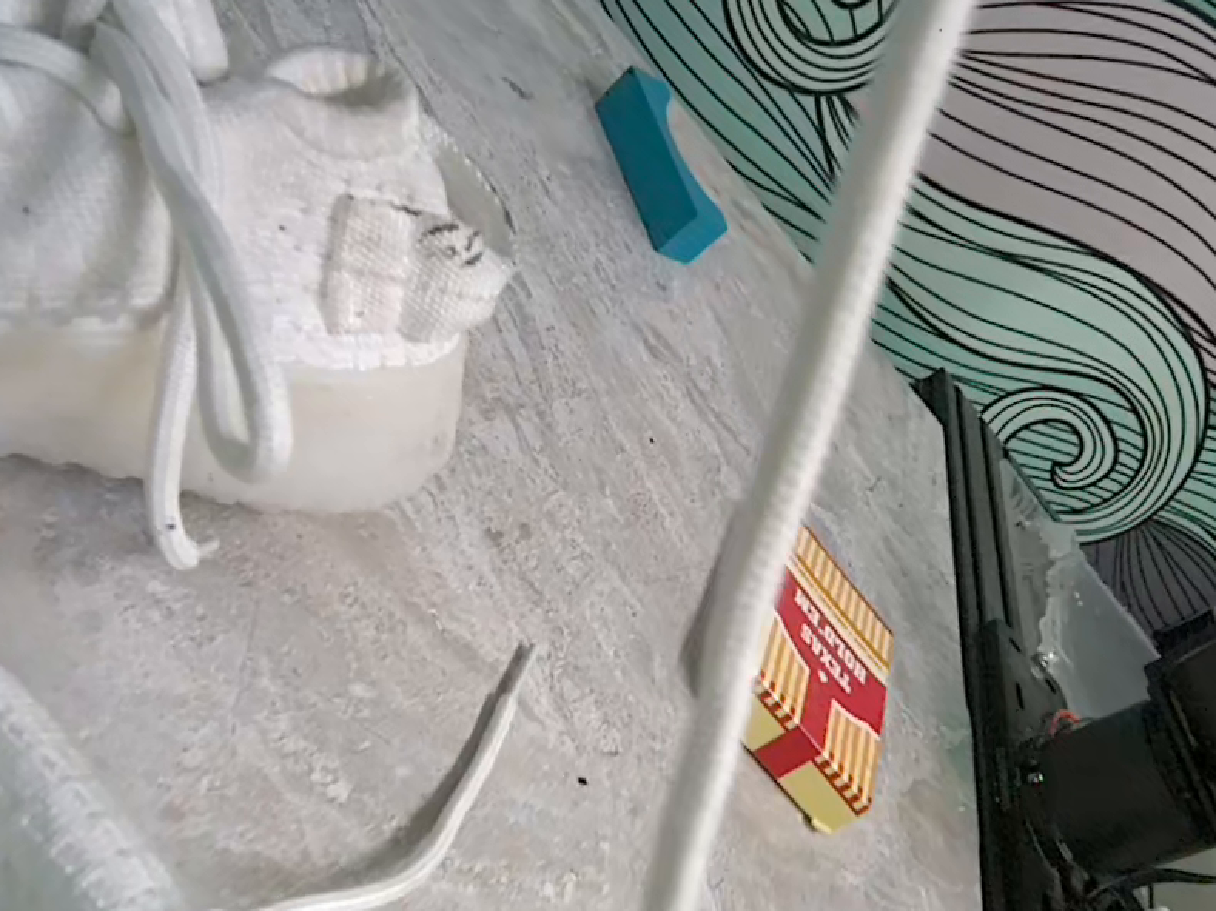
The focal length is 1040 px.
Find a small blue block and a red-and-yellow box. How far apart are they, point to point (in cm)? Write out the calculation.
Small blue block: pixel (680, 215), depth ≈ 44.7 cm
Red-and-yellow box: pixel (823, 677), depth ≈ 35.6 cm
Offset in the image plane ≈ 18.4 cm
Depth offset = 44.7 - 35.6 = 9.1 cm
Straight-line distance = √(offset in the image plane² + depth offset²) = √(18.4² + 9.1²) = 20.5 cm
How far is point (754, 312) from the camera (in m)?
0.506
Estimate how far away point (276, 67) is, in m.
0.178
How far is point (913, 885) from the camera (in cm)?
38.2
